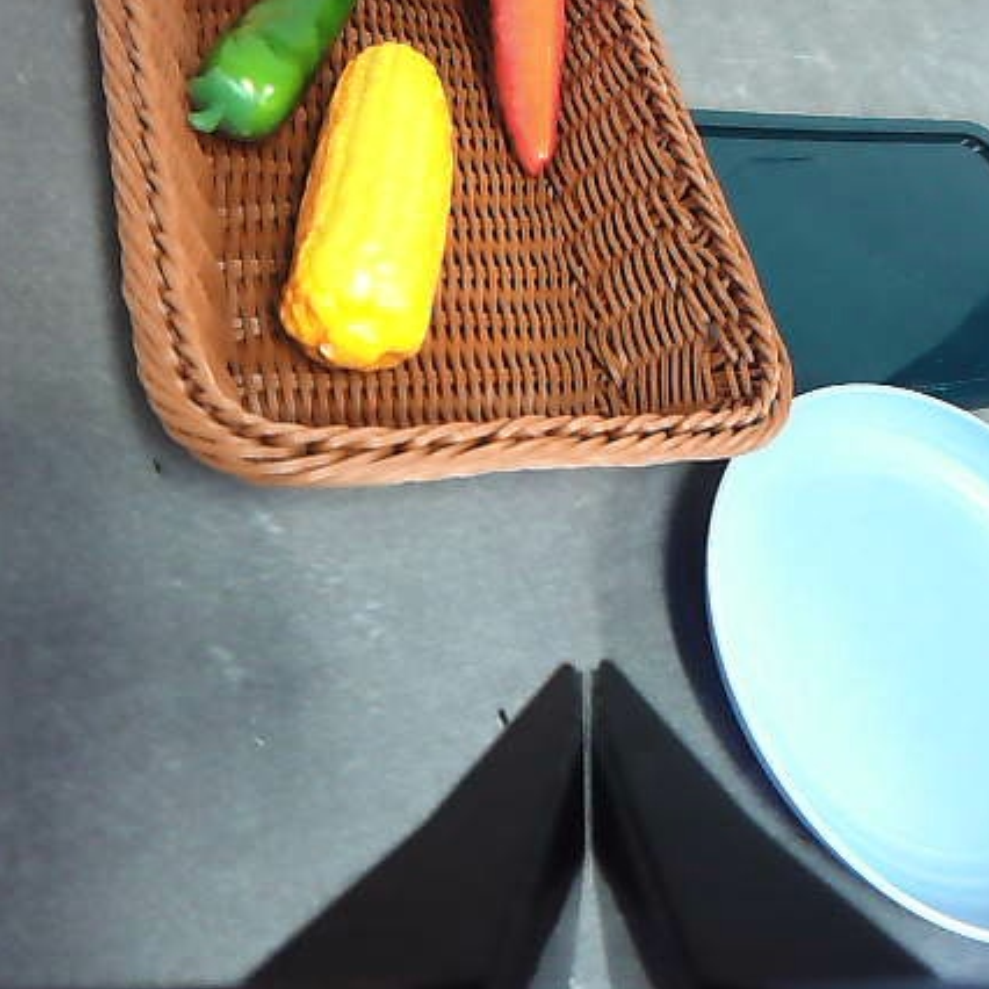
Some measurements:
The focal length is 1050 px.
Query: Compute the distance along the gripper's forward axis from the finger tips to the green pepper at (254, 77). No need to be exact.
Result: 26 centimeters more.
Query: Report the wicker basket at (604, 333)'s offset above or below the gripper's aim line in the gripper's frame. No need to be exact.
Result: You'd move 3 centimeters down.
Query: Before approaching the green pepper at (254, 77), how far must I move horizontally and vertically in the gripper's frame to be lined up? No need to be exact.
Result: The gripper should go 11 centimeters to the left and 6 centimeters up.
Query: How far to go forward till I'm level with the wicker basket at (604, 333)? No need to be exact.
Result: Approximately 27 centimeters.
